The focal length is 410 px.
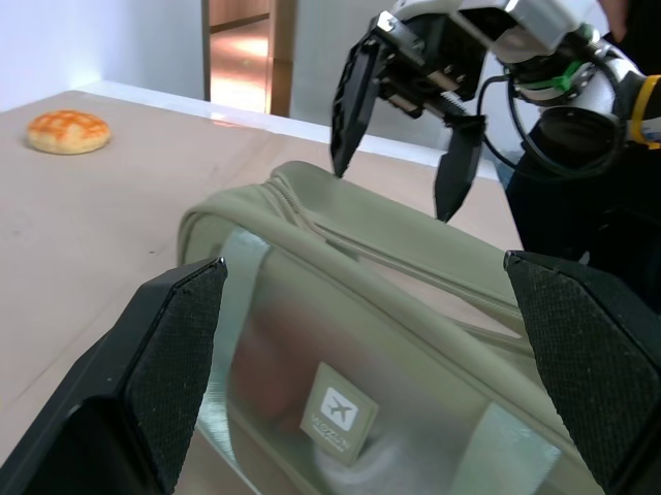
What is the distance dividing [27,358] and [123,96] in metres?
0.598

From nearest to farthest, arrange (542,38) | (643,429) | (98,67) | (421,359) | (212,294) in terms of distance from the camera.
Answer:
(643,429) → (212,294) → (421,359) → (542,38) → (98,67)

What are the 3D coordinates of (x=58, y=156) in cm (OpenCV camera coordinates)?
(-35.3, -11.9, 52.0)

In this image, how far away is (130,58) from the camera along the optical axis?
2.762ft

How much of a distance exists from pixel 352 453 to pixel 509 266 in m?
0.116

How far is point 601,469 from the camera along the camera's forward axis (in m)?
0.067

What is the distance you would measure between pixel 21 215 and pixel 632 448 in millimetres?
508

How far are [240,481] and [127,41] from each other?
89.5cm

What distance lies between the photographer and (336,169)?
0.242m

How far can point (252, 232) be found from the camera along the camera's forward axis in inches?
6.91

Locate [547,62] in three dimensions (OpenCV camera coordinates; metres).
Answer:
(0.145, -0.124, 0.270)

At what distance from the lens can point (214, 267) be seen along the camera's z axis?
3.79 inches

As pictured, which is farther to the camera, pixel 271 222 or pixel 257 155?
pixel 257 155

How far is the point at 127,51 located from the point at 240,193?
2.691 ft

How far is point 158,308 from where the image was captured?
70mm

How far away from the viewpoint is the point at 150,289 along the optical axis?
7.6 cm

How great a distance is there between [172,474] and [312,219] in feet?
0.541

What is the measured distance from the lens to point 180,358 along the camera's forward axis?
7.3 centimetres

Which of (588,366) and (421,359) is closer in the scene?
(588,366)

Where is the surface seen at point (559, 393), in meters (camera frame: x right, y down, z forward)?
(0.044, 0.029, 0.079)

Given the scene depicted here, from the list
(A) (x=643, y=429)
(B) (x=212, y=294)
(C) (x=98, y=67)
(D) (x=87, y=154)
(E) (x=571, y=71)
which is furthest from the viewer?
(C) (x=98, y=67)

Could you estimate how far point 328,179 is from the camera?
0.233 meters

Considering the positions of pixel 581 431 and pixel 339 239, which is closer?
pixel 581 431
